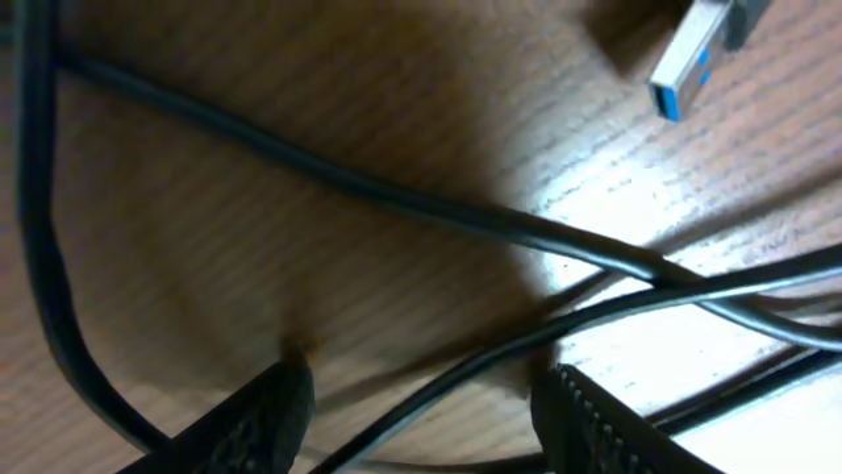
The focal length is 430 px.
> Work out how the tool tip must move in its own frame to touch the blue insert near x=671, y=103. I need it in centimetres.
right by 3.6 / up by 6.3 / back by 0.8
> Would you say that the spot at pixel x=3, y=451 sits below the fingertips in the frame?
yes
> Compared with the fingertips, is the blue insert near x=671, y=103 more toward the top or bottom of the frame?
top
